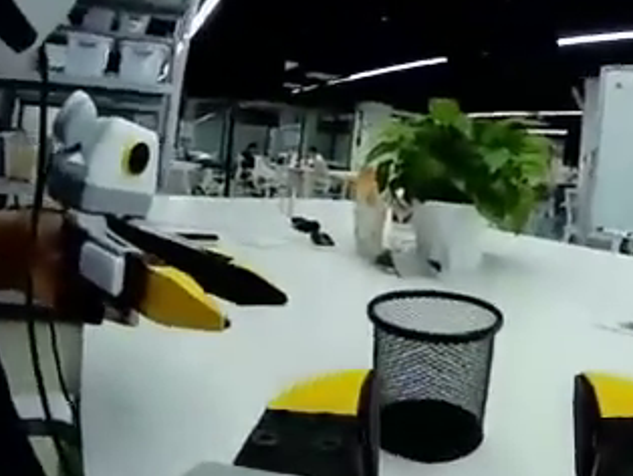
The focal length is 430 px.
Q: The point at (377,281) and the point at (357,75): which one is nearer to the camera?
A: the point at (377,281)
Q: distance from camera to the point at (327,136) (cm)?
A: about 565.1 centimetres
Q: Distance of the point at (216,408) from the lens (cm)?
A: about 31.7 centimetres
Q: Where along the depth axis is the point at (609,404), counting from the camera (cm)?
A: about 7.7 centimetres
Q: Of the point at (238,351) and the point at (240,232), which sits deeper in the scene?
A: the point at (240,232)
